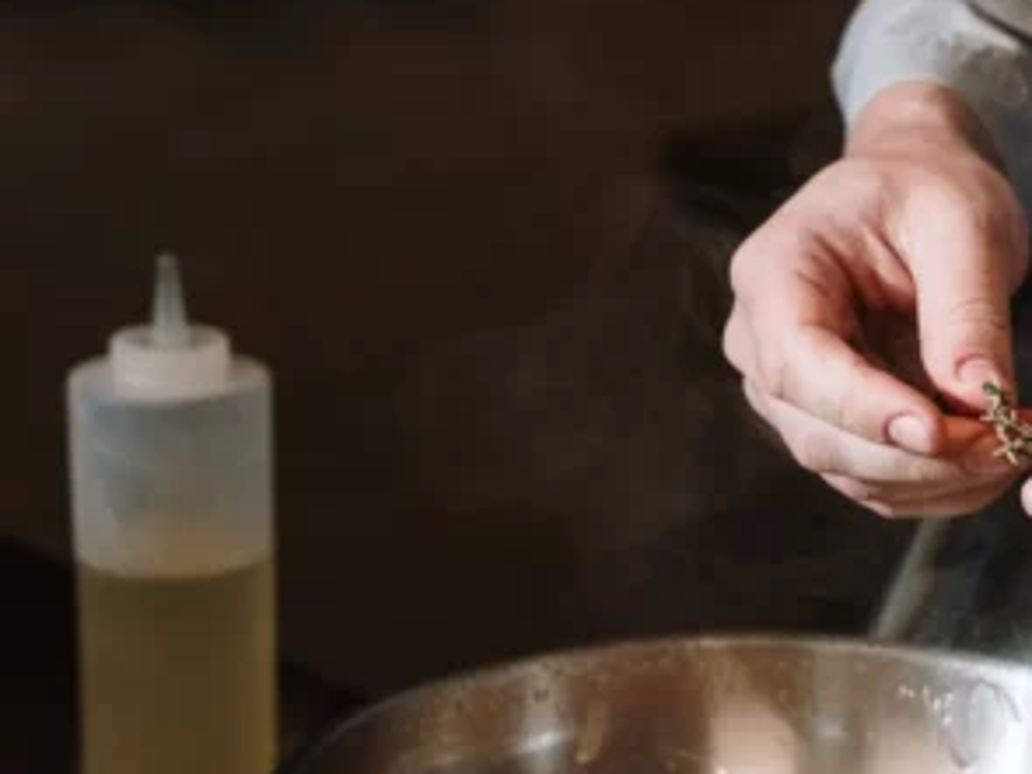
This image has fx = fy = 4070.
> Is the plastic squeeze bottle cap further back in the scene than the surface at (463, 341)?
No
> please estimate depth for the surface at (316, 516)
1.71 m
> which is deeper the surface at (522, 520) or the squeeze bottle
The surface at (522, 520)
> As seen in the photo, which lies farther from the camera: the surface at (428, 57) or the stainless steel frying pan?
The surface at (428, 57)
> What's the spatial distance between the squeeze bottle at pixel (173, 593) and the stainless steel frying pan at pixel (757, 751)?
0.26 m
